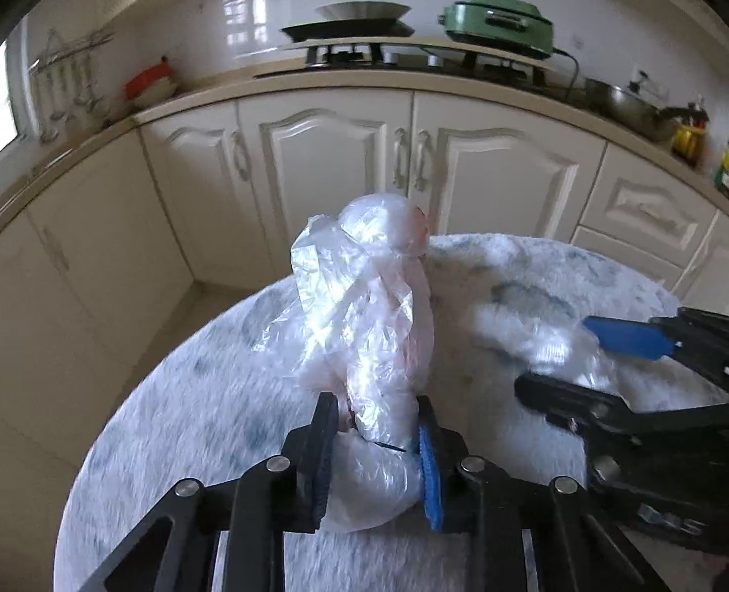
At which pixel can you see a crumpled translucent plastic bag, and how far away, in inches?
[361, 286], 4.4 inches

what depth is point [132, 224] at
Looking through the camera, point [132, 224] is about 25.3 inches away.

